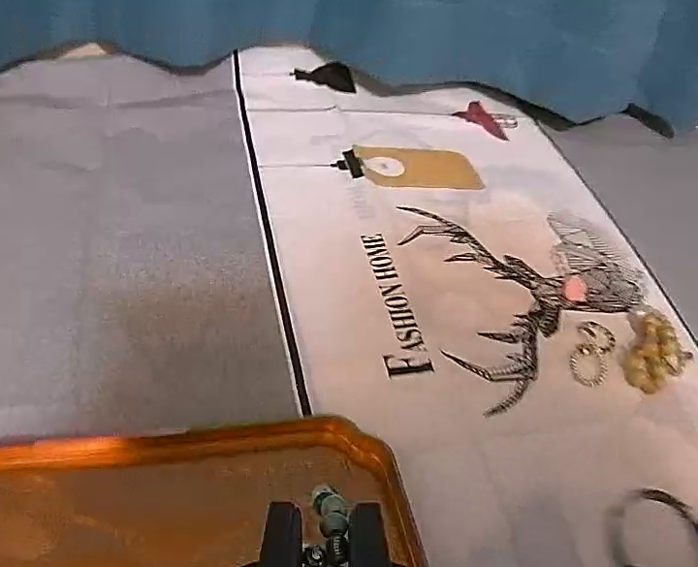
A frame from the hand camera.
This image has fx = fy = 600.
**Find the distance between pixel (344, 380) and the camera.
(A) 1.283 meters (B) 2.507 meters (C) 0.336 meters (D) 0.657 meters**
(C) 0.336 meters

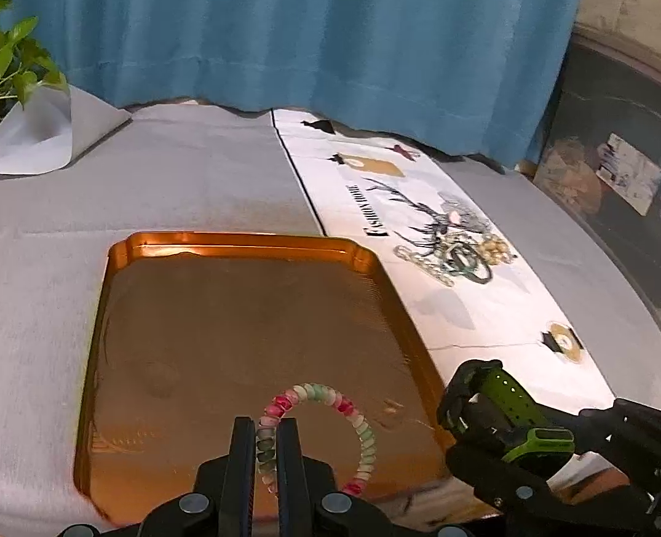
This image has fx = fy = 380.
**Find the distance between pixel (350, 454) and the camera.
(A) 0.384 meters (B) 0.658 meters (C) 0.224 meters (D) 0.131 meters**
(C) 0.224 meters

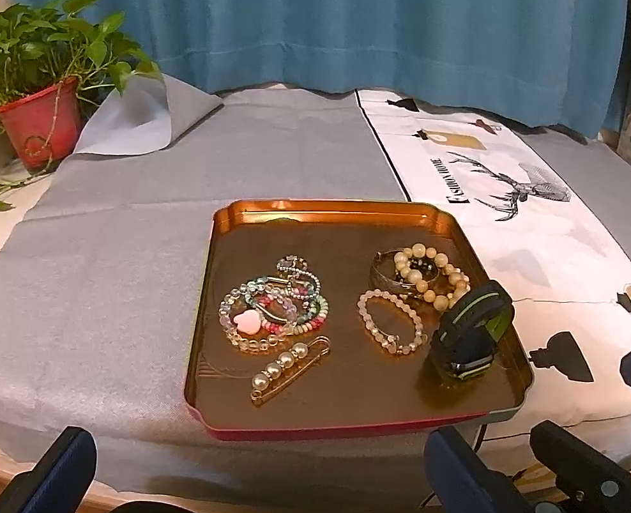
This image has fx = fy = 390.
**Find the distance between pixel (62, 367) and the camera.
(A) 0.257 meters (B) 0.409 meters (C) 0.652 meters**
(A) 0.257 meters

